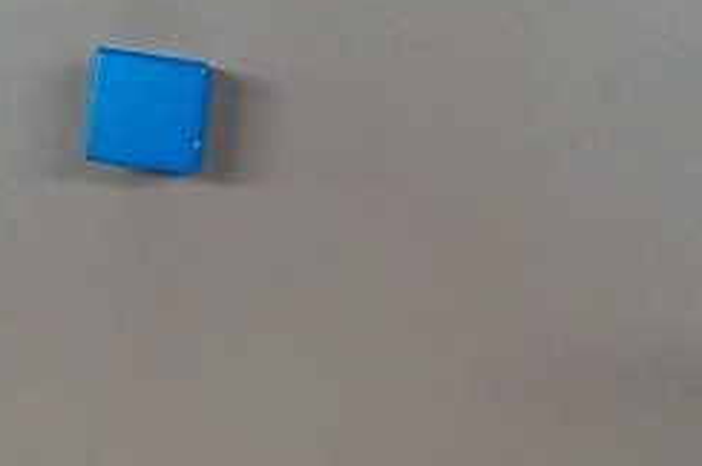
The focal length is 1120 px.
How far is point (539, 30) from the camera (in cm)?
53.0
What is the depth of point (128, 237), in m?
0.556
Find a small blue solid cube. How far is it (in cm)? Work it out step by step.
Position in the image: (151, 99)
Endpoints: (139, 171), (156, 57)
Apparent size = sqrt((156 - 139)^2 + (171 - 57)^2) = 115 px
Physical size ≈ 5.0 cm
Depth = focal length * physical size / apparent size = 1120 * 5.0 / 115 = 48.7 cm
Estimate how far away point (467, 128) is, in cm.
54.2
